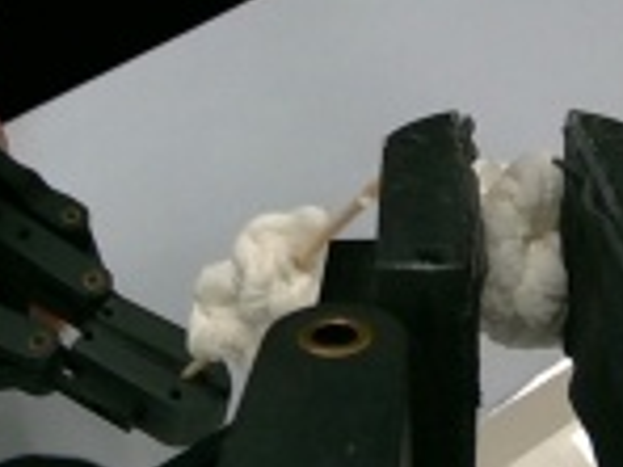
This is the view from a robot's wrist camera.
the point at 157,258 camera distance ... 15.9 inches
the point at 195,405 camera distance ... 9.4 inches
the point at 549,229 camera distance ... 3.7 inches
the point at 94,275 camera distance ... 9.9 inches
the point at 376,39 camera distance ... 17.9 inches
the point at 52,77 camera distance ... 42.2 inches
